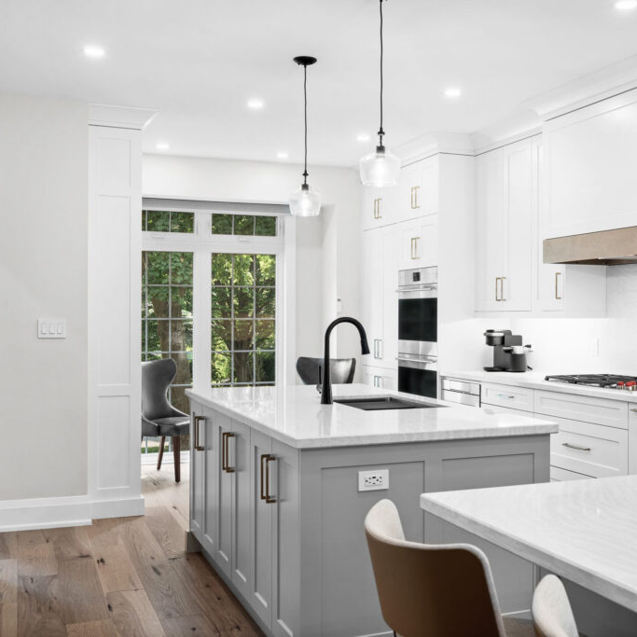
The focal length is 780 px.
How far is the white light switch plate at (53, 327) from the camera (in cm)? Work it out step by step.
Edge pixels: (36, 328), (66, 328)
True size ≈ 18.0 cm
Apparent size = 66 - 36 = 30 px
Depth = focal length · true size / apparent size = 780 · 18.0 / 30 = 468.0 cm
